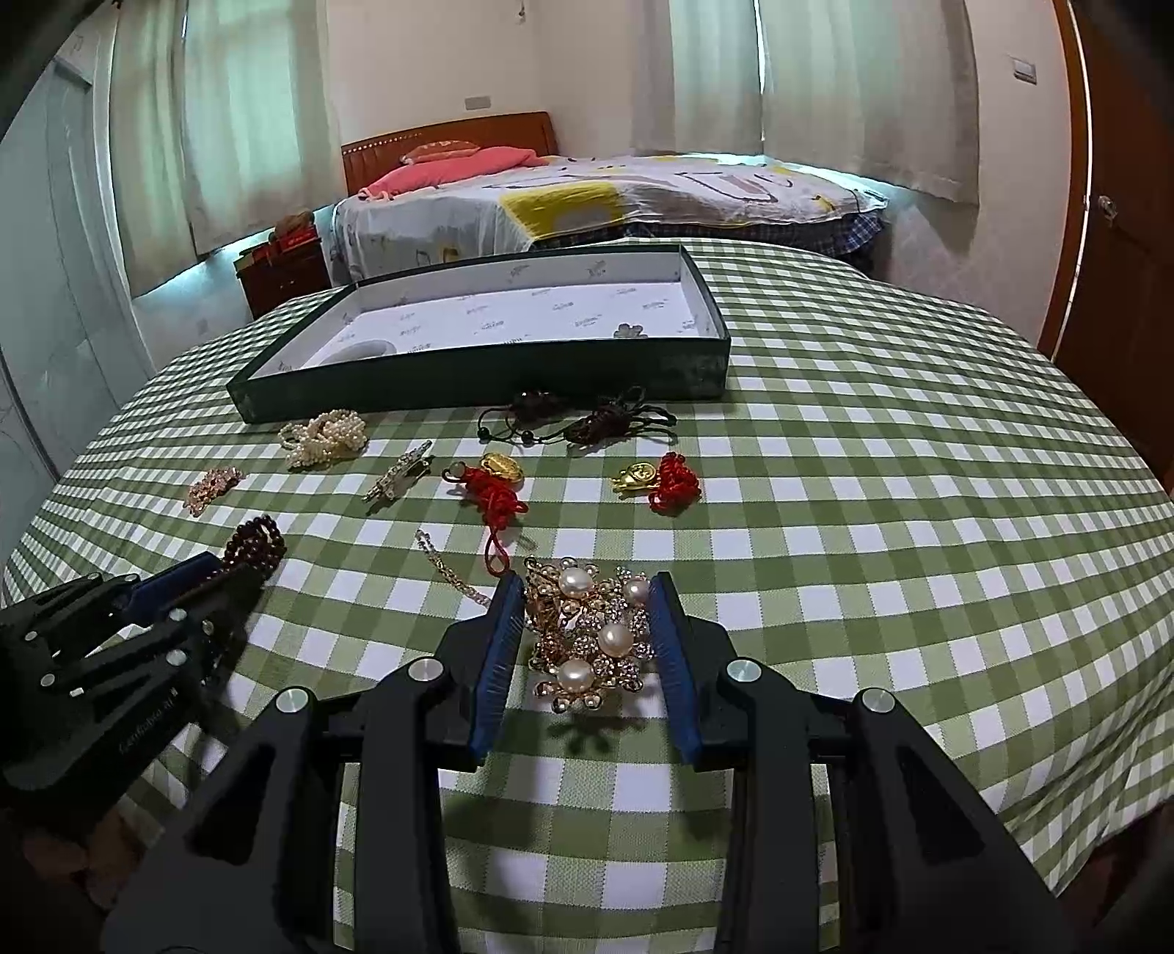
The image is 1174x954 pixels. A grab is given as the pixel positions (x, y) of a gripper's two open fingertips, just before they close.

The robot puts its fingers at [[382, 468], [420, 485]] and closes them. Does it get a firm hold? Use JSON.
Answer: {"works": true}

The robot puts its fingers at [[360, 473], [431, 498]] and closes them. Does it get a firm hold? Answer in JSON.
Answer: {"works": true}

